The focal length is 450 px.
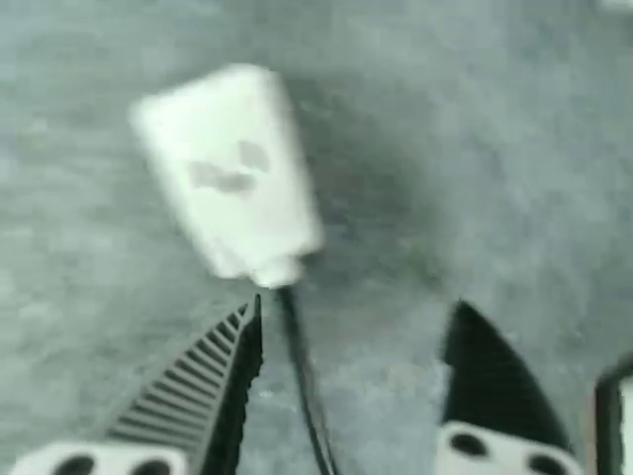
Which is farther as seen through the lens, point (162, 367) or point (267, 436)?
point (267, 436)

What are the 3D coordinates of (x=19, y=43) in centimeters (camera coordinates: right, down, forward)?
(-8.4, -5.6, 12.7)

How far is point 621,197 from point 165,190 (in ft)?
0.473

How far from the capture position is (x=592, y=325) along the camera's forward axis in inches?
5.80

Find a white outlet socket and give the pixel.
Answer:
(228, 167)

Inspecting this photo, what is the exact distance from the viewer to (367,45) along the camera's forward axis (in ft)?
0.442

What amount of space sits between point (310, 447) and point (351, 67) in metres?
0.120

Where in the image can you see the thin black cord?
[301,377]

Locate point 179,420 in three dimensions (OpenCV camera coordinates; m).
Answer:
(-0.025, 0.033, 0.082)

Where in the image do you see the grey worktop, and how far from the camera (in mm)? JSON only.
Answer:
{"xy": [513, 148], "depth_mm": 141}

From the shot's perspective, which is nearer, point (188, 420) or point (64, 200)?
point (188, 420)

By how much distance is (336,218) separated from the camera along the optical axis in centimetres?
13.8

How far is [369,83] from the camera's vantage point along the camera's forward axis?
0.446 feet

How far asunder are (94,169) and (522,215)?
13.2 centimetres

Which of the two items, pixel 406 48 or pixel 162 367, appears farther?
pixel 406 48

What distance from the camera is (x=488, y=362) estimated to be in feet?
0.326

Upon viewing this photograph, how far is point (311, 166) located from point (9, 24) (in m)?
0.095

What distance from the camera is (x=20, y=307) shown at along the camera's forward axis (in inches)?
5.25

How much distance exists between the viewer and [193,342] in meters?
0.103

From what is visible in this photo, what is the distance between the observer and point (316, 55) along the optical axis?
0.439 feet
